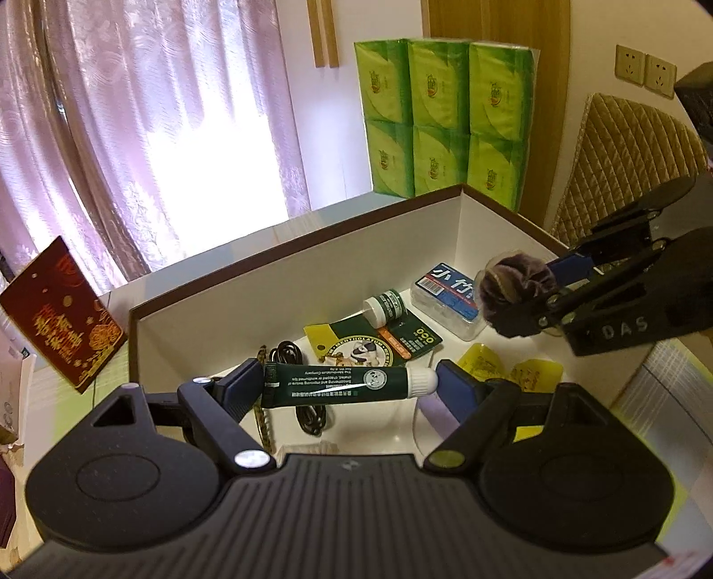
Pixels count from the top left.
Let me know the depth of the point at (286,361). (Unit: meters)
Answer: 0.30 meters
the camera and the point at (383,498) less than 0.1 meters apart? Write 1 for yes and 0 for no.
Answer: 1
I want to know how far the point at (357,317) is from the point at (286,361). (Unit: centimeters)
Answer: 9 centimeters
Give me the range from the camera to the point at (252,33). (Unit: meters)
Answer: 0.80 meters
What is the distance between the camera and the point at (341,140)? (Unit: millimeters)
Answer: 841 millimeters
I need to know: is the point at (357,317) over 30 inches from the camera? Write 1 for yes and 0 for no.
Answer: 0
